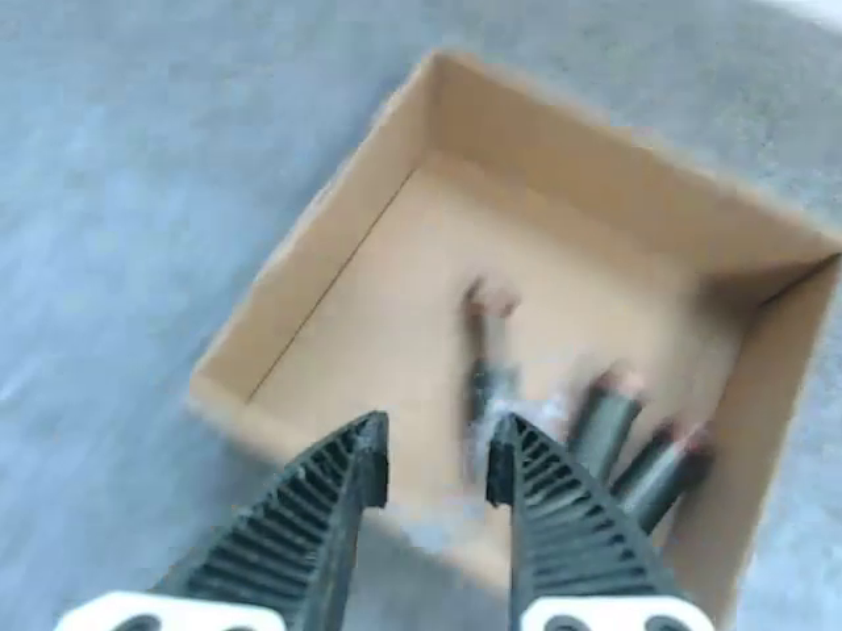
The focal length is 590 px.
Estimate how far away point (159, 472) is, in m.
0.196
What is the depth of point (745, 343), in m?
0.226
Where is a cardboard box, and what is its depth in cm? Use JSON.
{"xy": [641, 259], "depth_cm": 23.3}
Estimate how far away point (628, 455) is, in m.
0.206
